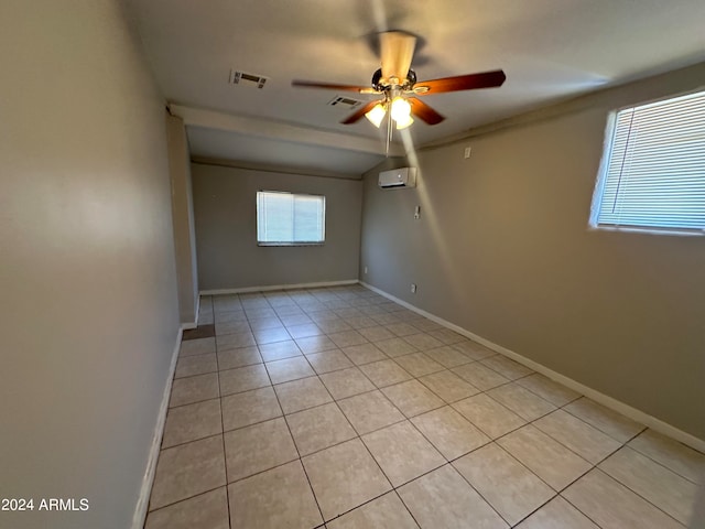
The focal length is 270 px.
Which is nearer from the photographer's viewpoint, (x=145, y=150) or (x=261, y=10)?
(x=261, y=10)

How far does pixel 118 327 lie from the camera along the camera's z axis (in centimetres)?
109

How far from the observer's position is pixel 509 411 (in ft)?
6.64

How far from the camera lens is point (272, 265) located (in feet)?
15.7

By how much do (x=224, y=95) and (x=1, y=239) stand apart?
250cm

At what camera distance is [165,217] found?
238cm

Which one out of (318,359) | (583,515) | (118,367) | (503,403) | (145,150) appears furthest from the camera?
(318,359)

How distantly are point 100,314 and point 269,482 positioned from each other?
3.82 ft

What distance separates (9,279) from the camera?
0.50 m

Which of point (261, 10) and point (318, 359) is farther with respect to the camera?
point (318, 359)

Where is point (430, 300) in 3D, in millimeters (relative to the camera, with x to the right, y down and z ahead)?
(1070, 493, 3744)

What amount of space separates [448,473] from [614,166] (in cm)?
242

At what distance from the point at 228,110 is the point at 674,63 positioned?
3447 mm

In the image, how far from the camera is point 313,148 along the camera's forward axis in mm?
3854

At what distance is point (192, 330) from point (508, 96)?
12.8 ft

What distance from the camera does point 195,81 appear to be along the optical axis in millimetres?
2195

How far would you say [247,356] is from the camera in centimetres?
263

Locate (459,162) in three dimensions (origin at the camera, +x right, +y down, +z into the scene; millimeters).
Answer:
(1255, -1190, 3176)

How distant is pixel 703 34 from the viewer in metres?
1.41

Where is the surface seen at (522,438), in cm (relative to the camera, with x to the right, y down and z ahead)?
(112, 114, 179)

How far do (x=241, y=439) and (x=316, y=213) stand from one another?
3.86 meters

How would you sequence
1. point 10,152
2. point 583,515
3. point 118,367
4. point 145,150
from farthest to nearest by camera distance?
1. point 145,150
2. point 583,515
3. point 118,367
4. point 10,152

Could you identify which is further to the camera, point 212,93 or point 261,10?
point 212,93
